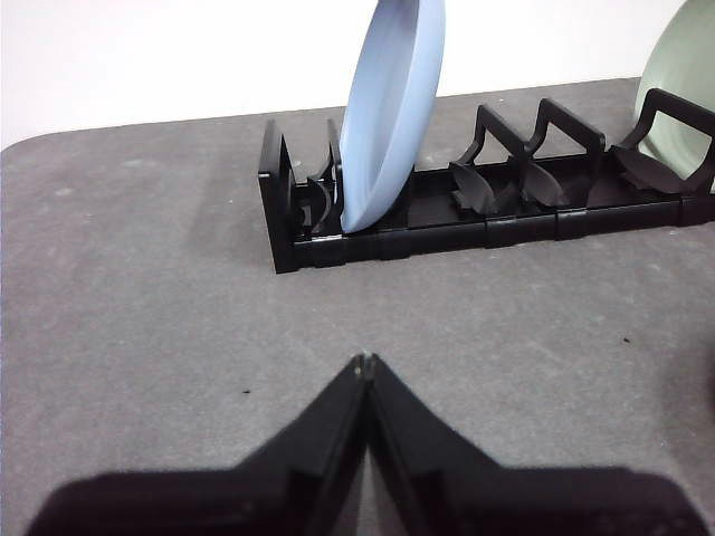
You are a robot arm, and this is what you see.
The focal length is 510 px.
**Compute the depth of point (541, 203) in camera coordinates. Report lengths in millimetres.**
About 406 millimetres

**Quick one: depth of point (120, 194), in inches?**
About 20.1 inches

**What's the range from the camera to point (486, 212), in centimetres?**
About 40.3 centimetres

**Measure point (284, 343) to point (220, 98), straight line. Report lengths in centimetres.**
About 50.6 centimetres

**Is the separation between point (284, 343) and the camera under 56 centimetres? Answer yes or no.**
Yes

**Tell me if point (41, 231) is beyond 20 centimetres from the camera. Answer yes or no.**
Yes

